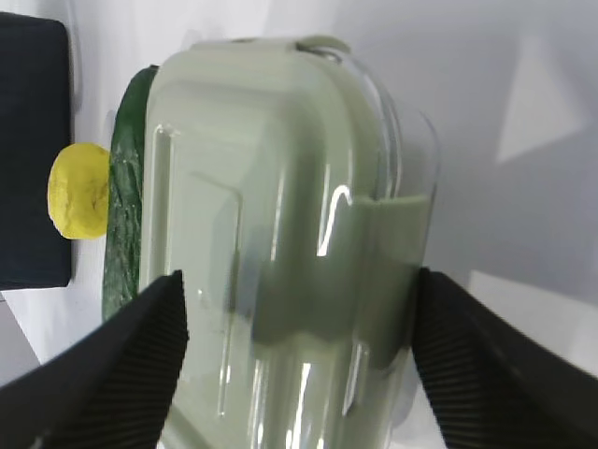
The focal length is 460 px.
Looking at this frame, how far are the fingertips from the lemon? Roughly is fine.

23 cm

